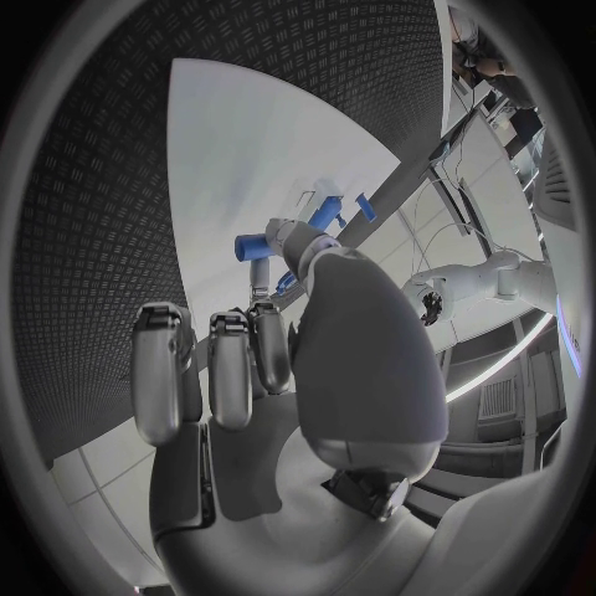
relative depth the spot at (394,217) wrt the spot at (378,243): -20.2cm.
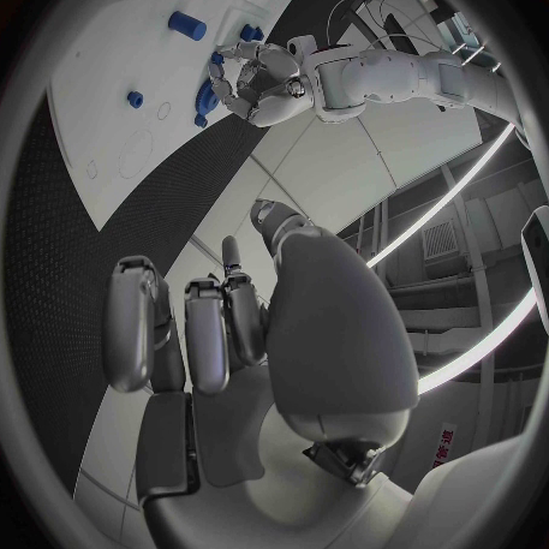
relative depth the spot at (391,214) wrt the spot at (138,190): 321.2cm.
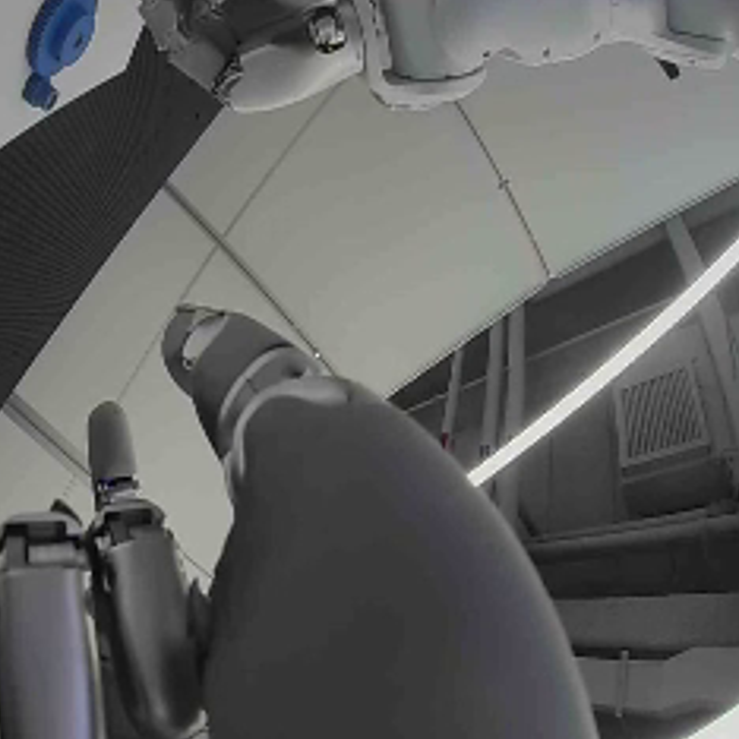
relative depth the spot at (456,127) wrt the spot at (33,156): 124.3cm.
